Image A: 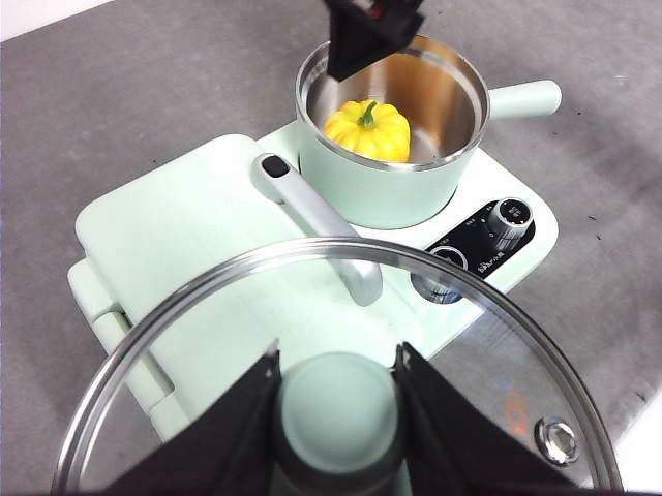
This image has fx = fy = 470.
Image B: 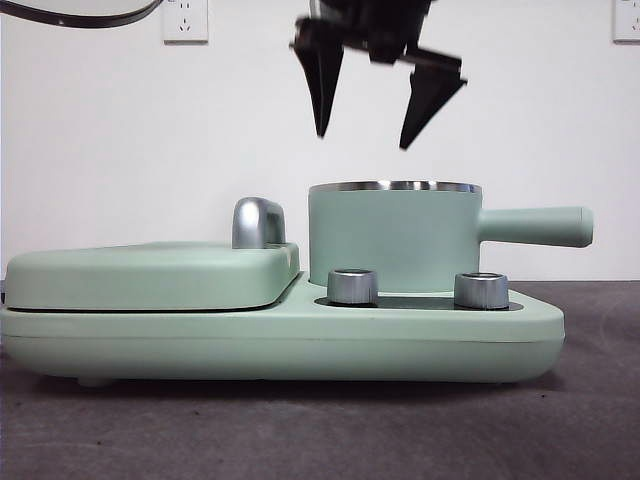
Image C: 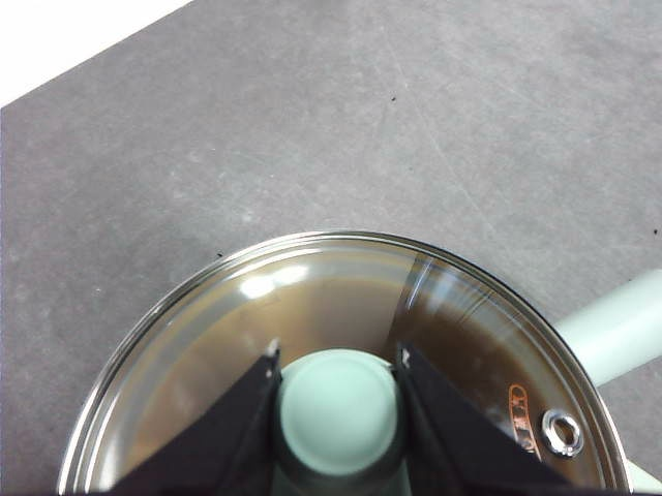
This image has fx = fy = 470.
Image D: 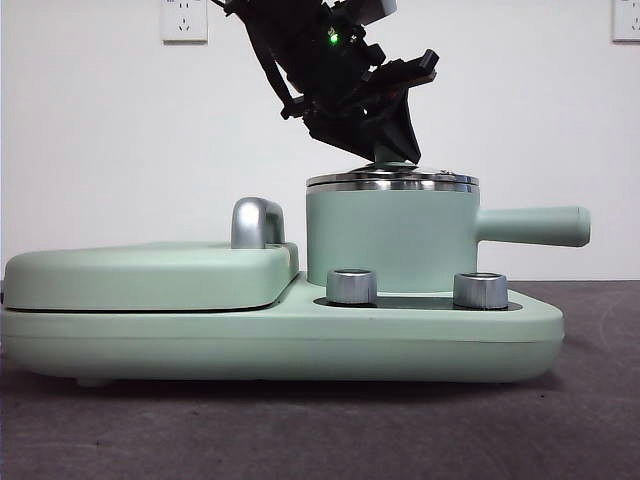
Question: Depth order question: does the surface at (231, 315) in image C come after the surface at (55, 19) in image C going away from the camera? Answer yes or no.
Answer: no

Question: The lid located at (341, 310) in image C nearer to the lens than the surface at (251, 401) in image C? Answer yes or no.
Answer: no

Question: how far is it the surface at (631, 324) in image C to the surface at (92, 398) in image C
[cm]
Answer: Estimated: 19.3 centimetres.

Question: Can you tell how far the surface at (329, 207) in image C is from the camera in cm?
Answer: The depth is 37.4 centimetres.

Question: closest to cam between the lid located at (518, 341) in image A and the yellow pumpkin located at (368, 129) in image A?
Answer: Closer: the lid

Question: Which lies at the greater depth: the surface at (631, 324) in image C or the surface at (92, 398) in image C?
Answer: The surface at (631, 324) in image C is the more distant one.

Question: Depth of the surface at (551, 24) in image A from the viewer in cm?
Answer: The camera is 67.8 centimetres from the surface at (551, 24) in image A.

